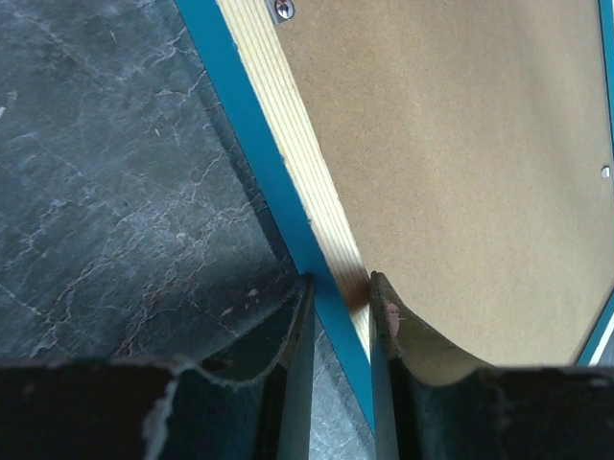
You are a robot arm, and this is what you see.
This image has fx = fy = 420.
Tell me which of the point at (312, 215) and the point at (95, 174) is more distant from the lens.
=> point at (312, 215)
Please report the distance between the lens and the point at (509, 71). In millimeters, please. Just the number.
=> 225
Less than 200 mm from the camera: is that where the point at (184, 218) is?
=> Yes
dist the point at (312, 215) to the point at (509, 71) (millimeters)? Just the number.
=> 169
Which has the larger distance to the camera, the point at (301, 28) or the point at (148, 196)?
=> point at (301, 28)
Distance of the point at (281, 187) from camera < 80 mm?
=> No
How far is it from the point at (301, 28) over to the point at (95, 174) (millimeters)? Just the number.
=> 81
